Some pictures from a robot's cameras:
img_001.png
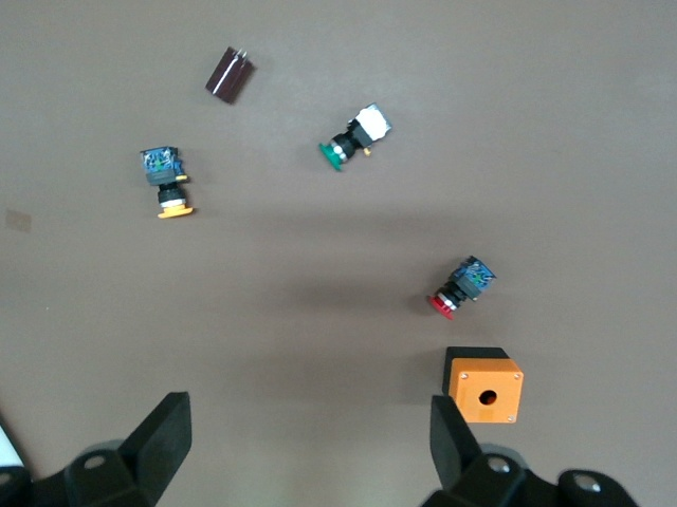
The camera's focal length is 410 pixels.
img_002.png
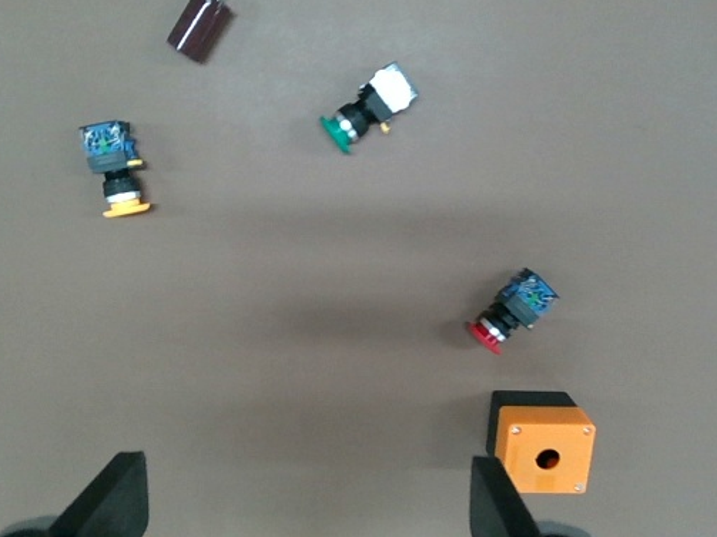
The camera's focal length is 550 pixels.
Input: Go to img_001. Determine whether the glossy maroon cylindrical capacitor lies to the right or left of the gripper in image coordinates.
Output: left
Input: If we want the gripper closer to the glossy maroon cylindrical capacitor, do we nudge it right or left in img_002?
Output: left
